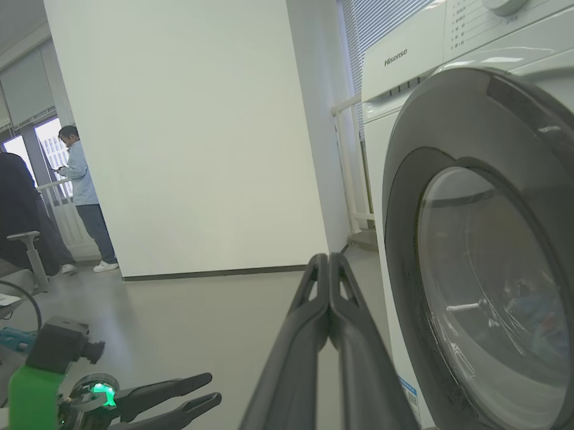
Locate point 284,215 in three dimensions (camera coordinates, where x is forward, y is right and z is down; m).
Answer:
(1.726, -0.006, 0.010)

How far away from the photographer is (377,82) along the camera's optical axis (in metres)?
0.468

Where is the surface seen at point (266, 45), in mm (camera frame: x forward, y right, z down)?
(1600, -102, -920)

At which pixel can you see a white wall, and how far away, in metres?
[188,150], 1.899 metres

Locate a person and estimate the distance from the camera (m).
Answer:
(81,197), 2.499 m

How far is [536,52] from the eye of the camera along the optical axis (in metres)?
0.244

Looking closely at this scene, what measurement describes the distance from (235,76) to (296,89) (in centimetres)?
38.3

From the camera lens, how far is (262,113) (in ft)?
5.401

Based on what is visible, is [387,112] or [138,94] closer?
[387,112]

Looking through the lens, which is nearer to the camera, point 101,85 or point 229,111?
point 229,111

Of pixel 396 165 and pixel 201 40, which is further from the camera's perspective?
pixel 201 40

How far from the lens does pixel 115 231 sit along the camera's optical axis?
90.01 inches

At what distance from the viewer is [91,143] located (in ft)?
7.215

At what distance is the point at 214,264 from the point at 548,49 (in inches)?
76.53

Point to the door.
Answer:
(535, 132)

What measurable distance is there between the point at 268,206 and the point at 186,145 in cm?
65.7

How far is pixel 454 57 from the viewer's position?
0.333 metres

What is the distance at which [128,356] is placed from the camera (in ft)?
3.988

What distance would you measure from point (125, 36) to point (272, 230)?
1515 millimetres

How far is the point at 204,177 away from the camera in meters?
1.897
